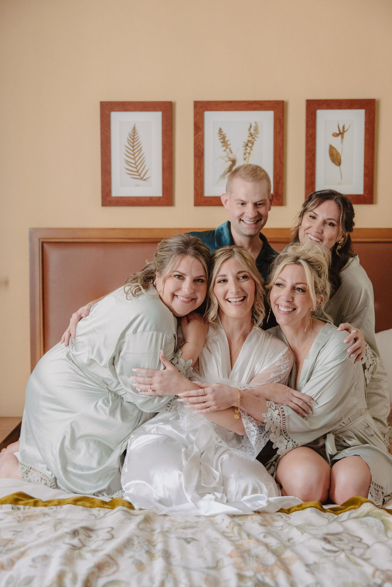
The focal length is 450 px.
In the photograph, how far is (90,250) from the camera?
2.74 m

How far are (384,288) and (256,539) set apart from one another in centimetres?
194

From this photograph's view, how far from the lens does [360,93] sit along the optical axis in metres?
2.73

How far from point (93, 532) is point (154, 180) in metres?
2.03

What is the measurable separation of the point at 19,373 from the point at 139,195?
137 cm

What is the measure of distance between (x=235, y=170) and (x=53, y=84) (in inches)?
53.0

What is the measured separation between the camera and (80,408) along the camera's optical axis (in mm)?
1742

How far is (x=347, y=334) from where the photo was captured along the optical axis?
178 cm

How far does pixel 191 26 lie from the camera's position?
2.69m

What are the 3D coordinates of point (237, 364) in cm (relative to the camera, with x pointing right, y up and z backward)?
(17, -29, -181)

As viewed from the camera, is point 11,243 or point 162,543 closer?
point 162,543

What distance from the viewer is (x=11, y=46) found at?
2.73 metres

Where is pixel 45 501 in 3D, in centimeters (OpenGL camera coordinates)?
(-50, -69, -148)

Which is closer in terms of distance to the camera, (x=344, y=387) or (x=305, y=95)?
(x=344, y=387)

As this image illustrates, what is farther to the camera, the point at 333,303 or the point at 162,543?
the point at 333,303

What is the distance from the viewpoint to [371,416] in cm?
196

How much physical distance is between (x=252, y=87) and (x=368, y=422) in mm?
2029

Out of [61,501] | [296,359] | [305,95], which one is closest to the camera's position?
[61,501]

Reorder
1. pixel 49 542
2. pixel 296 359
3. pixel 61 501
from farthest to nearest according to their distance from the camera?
pixel 296 359 → pixel 61 501 → pixel 49 542

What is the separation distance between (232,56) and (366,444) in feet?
7.53

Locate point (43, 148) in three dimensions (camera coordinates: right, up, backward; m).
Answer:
(-0.94, 0.90, -2.76)

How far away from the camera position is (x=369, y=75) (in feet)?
8.91

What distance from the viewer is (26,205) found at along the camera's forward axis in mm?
2793
